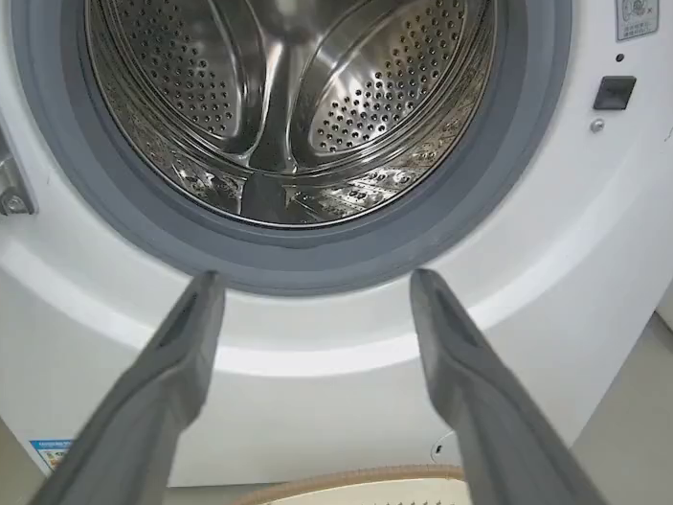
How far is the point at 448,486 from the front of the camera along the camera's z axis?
0.45 meters

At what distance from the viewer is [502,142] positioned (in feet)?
1.08

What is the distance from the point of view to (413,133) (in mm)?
728

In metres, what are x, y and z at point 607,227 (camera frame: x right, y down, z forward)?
(0.201, -0.018, 0.352)

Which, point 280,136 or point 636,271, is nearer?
point 636,271

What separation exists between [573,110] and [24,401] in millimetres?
523

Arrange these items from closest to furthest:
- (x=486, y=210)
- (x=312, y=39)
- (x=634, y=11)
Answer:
(x=634, y=11)
(x=486, y=210)
(x=312, y=39)

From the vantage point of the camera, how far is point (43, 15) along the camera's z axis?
0.849 feet

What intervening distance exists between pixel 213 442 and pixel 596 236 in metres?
0.41

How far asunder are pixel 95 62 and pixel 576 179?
371 mm

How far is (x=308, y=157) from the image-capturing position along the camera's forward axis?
738 mm

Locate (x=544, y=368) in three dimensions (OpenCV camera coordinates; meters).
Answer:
(0.196, 0.110, 0.448)

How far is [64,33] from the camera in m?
0.27

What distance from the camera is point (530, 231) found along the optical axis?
14.69 inches

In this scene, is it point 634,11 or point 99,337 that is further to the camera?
point 99,337

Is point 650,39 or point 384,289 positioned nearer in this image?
point 650,39

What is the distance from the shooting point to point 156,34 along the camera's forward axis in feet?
2.10

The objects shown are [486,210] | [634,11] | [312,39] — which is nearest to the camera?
[634,11]

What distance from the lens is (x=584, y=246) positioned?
1.195 feet

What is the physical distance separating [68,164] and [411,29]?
502mm

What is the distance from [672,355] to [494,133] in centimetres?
65.8

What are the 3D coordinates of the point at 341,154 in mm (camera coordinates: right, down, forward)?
(6, -153, 742)

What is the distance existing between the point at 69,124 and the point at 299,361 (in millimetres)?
267
